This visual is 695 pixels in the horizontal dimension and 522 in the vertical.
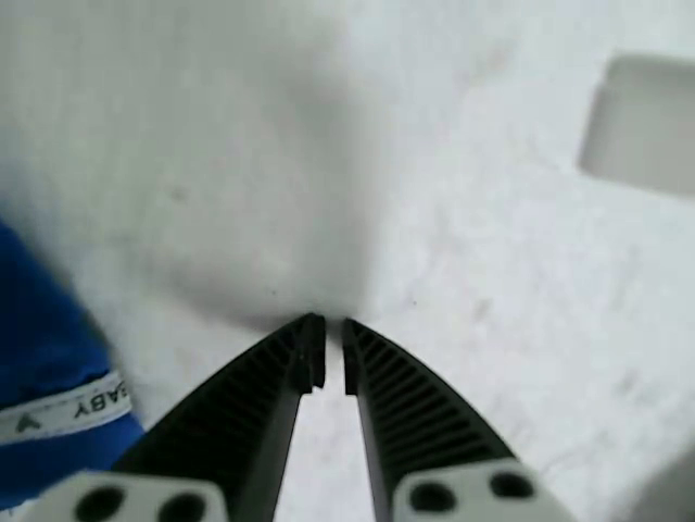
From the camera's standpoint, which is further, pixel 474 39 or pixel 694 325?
pixel 694 325

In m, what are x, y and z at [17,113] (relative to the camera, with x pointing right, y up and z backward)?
(-0.087, 0.039, -0.130)

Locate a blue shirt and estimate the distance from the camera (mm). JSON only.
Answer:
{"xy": [42, 358], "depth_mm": 140}

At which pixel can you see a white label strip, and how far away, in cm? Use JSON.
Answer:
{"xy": [65, 411], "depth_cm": 14.3}

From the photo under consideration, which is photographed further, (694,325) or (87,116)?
(694,325)

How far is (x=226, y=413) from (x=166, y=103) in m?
0.081

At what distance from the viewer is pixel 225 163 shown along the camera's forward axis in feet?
0.447

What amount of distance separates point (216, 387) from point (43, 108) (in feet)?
0.291

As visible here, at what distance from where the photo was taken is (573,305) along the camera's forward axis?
0.526 feet

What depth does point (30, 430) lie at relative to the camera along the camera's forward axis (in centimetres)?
13.8

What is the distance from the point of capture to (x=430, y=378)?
0.107m

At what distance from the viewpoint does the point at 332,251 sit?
0.492 feet

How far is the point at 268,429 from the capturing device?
0.093m

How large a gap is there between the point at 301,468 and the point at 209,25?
15.8 cm

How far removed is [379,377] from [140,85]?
0.310 ft

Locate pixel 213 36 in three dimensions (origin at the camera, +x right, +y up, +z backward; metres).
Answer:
(-0.033, 0.055, -0.121)

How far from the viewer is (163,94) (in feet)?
0.418

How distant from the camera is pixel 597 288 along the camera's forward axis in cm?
15.7
